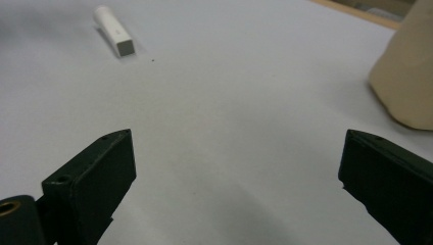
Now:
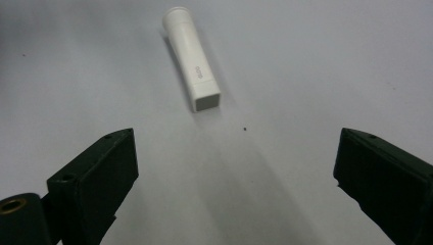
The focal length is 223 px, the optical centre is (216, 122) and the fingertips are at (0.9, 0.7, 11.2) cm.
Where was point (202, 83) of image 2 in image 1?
[120, 36]
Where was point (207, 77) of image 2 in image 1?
[123, 33]
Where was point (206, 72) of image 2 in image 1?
[122, 31]
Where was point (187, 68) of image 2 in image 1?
[110, 32]
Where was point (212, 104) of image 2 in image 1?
[130, 51]
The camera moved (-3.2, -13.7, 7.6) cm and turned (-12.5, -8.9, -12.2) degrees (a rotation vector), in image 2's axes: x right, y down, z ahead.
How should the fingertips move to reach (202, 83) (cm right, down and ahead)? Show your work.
Match in image 1: (120, 36)
Lens distortion: small
With the camera's turn undone = (120, 36) rotated by (12.5, 8.9, 12.2) degrees = (176, -37)
Disparity in y = -37 − 83 = -120 px
Pixels from centre = -37 − 122 = -159 px
Depth = (focal length × move down − pixels from centre × move ahead) / disparity = (223 × (-13.7) − (-159) × 7.6) / (-120) = (-3055.1 − (-1208.4)) / (-120) = -1846.7 / (-120) = 15.4 cm
Right of the camera = (x − centre x) × depth / focal length = (202 − 216) × 15.4 / 223 = -1.0 cm
Down from the camera = (y − centre y) × depth / focal length = (83 − 122) × 15.4 / 223 = -2.7 cm
From the fingertips = (right, down, depth) − fingertips = (-1.0, -2.7, 15.4) − (0.9, 0.7, 11.2) = (-1.9, -3.4, 4.2) cm
Is that point where the fingertips would close? no
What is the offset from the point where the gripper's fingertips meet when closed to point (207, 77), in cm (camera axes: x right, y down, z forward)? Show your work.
Match in image 1: (123, 33)
Lens distortion: small
With the camera's turn undone = (123, 33) rotated by (12.5, 8.9, 12.2) degrees = (180, -40)
Disparity in y = -40 − 77 = -117 px
Pixels from centre = -40 − 122 = -162 px
Depth = (focal length × move down − pixels from centre × move ahead) / disparity = (223 × (-13.7) − (-162) × 7.6) / (-117) = (-3055.1 − (-1231.2)) / (-117) = -1823.9 / (-117) = 15.6 cm
Right of the camera = (x − centre x) × depth / focal length = (207 − 216) × 15.6 / 223 = -0.6 cm
Down from the camera = (y − centre y) × depth / focal length = (77 − 122) × 15.6 / 223 = -3.1 cm
From the fingertips = (right, down, depth) − fingertips = (-0.6, -3.1, 15.6) − (0.9, 0.7, 11.2) = (-1.5, -3.8, 4.4) cm
Is that point where the fingertips would close? no
